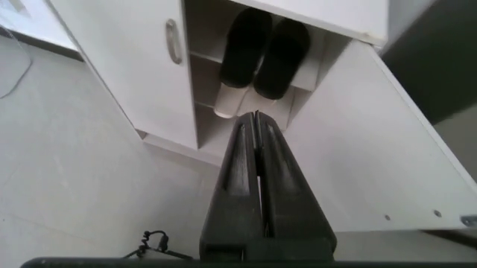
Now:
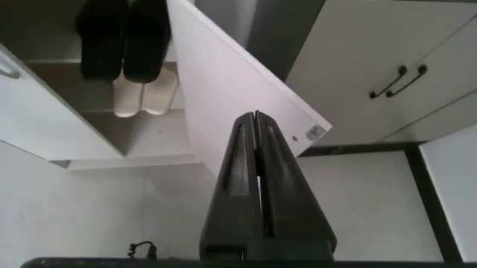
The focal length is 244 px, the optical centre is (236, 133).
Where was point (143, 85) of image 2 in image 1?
[244, 94]
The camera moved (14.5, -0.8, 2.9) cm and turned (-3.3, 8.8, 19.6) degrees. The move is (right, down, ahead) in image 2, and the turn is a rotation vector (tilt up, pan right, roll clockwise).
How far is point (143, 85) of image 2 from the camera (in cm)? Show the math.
Match in image 1: (244, 94)
Lens distortion: small
With the camera's turn undone = (244, 94) rotated by (3.3, -8.8, -19.6) degrees = (191, 85)
Parallax in x = 191 - 143 = 48 px
Pixels from centre = 191 - 236 = -45 px
Depth = (focal length * move right - pixels from centre * move ahead) / parallax = (244 * 14.5 - (-45) * 2.9) / 48 = (3538 - (-130.5)) / 48 = 3668.5 / 48 = 76.4 cm
